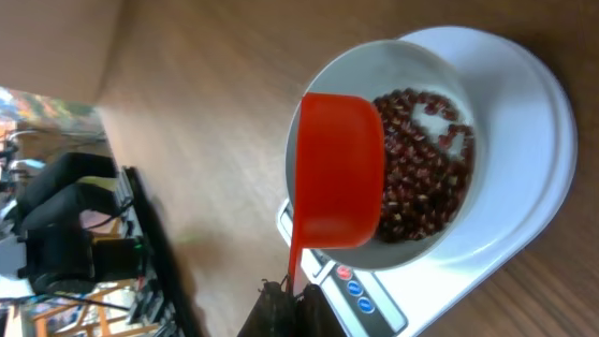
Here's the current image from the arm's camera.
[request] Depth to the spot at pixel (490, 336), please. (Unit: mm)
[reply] 209 millimeters
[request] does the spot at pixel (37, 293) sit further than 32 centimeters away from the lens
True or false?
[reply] True
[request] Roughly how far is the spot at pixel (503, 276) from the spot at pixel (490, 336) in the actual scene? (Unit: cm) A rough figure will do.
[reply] 4 centimeters
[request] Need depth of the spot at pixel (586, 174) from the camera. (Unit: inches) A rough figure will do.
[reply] 7 inches
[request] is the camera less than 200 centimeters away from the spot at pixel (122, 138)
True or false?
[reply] True
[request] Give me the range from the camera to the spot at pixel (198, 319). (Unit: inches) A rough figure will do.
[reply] 18 inches
